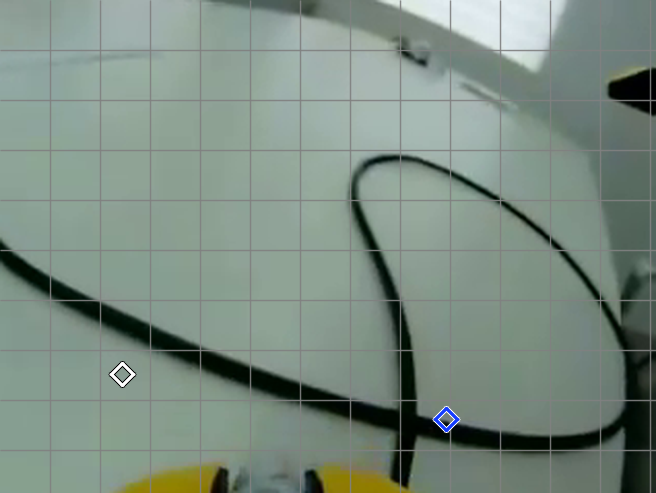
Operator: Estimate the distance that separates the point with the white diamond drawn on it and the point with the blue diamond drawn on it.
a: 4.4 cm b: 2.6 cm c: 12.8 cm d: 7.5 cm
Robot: c: 12.8 cm
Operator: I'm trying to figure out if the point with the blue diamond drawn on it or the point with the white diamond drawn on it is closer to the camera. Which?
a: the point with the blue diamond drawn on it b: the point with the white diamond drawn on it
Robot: b: the point with the white diamond drawn on it
